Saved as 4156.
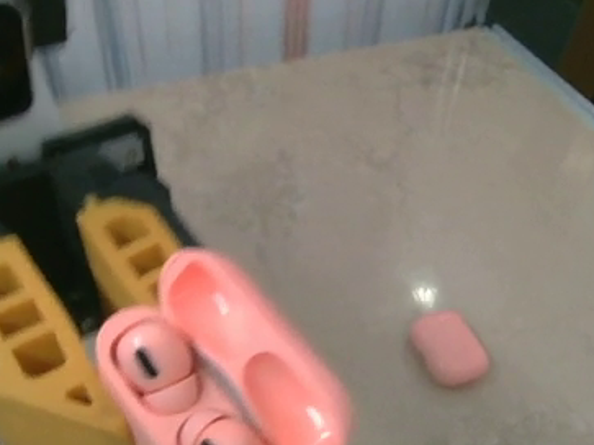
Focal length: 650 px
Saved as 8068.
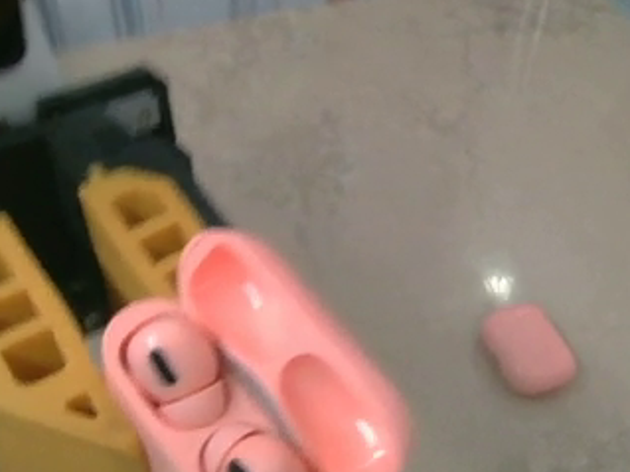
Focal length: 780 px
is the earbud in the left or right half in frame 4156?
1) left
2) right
1)
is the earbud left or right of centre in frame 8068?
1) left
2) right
1)
